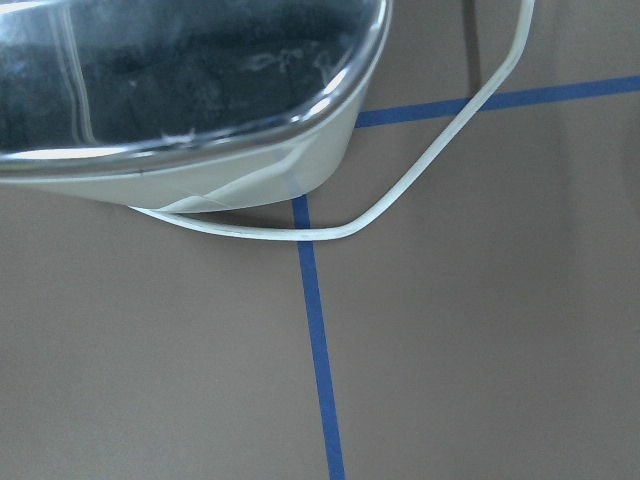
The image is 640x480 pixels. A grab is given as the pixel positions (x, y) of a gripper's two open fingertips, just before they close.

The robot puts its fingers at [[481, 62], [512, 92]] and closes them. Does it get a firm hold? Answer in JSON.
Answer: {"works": true}

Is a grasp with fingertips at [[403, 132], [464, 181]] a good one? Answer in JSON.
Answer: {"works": false, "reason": "slips"}

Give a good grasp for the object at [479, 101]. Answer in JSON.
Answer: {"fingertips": [[465, 70], [506, 112]]}

